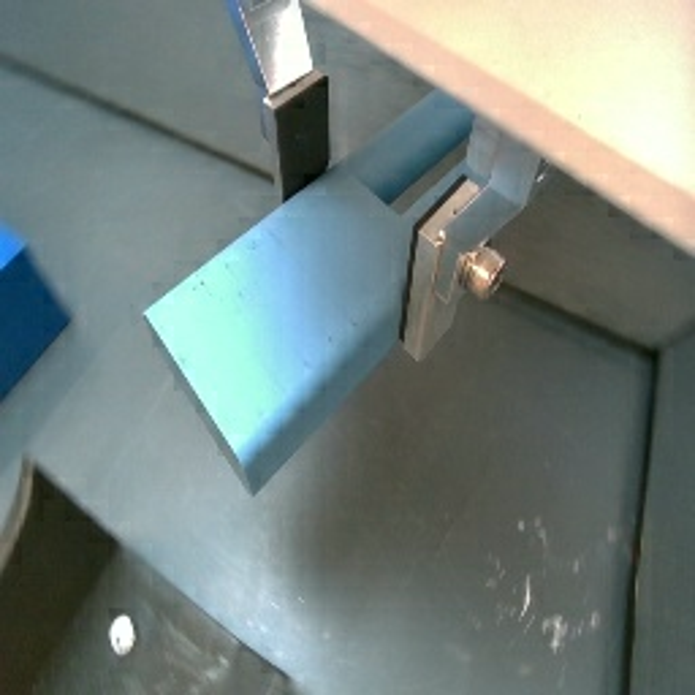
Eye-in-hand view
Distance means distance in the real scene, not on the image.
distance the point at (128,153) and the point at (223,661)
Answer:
about 0.310 meters
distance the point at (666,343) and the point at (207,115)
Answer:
about 0.338 meters
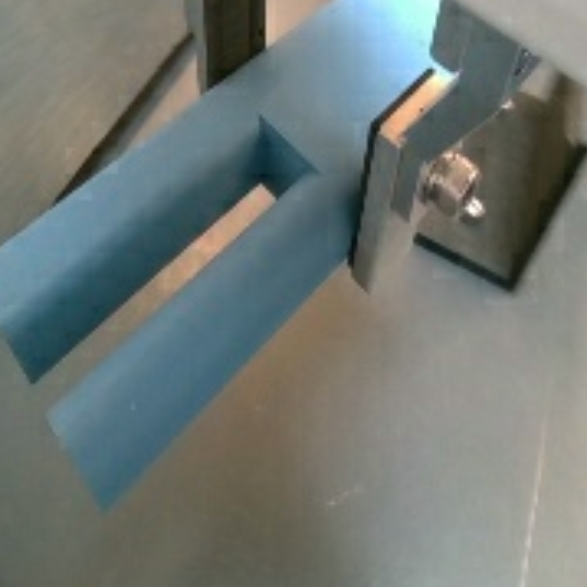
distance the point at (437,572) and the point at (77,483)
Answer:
about 0.147 meters
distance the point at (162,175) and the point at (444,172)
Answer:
about 0.071 meters
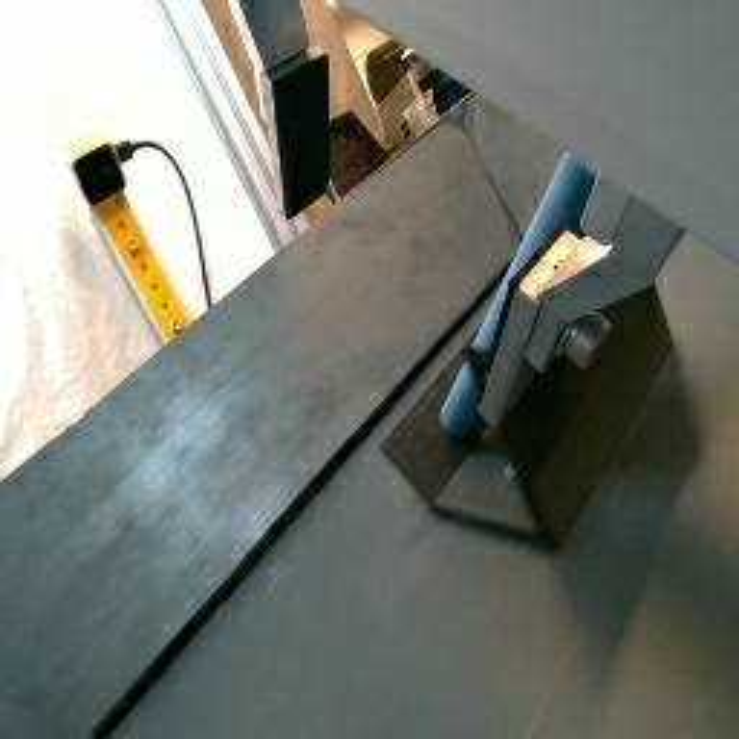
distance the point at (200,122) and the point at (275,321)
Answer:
about 0.259 meters
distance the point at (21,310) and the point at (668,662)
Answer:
about 0.568 meters
